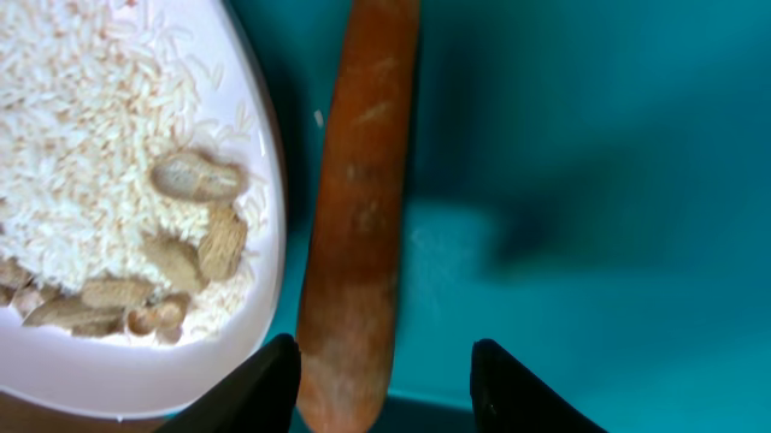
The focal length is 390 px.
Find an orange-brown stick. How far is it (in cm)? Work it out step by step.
Location: (357, 229)
Edge pixels: (316, 212), (402, 219)
Size in the image = sqrt((402 - 316)^2 + (219 - 212)^2) = 86 px
Real size: about 2.1 cm
Distance = focal length * real size / size in the image = 390 * 2.1 / 86 = 9.5 cm
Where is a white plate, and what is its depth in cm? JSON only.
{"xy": [263, 242], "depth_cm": 11.5}
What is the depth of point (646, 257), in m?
0.103
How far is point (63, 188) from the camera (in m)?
0.113
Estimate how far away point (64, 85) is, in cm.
10.4
